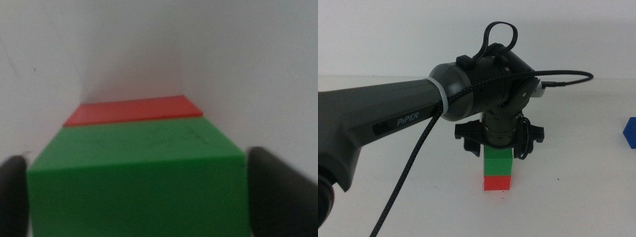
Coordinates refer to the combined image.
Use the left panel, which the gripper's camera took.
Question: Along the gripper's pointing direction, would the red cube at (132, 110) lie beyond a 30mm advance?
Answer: Yes.

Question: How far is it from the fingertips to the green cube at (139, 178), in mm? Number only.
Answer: 20

